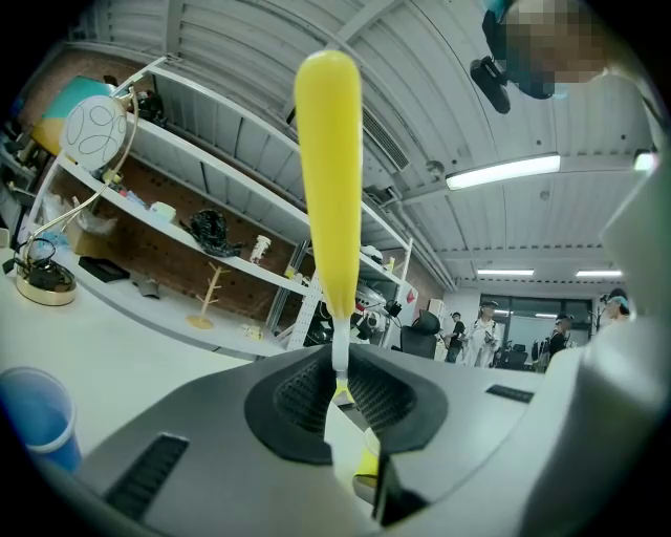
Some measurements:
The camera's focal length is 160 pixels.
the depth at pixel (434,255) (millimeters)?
2974
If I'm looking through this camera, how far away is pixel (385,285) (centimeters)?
191.4
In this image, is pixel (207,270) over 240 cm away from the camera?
Nope.
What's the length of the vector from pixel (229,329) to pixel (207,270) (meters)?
0.665
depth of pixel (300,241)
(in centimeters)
152.5
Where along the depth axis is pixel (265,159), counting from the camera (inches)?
45.5
